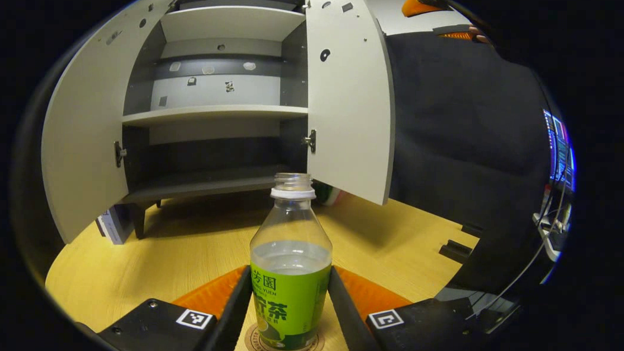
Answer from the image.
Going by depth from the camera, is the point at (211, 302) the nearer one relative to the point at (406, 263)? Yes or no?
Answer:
yes
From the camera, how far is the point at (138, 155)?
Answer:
353 millimeters
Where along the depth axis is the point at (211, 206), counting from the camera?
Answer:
562 millimeters
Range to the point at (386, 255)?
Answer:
356 millimeters
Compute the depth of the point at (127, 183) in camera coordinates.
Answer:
267 millimeters
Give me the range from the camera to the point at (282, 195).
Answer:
120 millimeters
